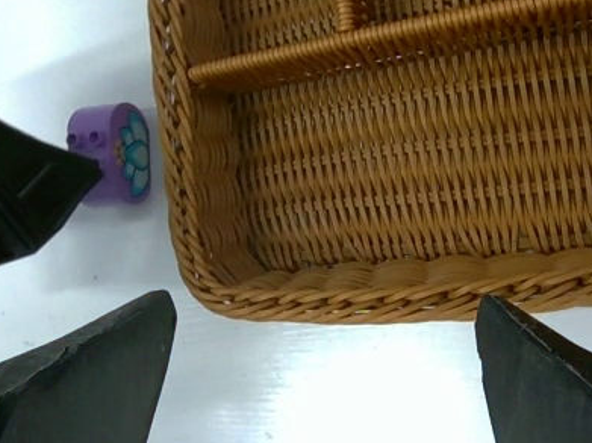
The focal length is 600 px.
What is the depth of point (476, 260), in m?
0.299
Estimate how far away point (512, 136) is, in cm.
30.3
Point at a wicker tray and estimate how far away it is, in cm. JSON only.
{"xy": [521, 86], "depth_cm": 30.2}
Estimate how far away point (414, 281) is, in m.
0.279
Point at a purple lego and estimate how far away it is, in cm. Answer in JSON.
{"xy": [111, 135], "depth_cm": 34.5}
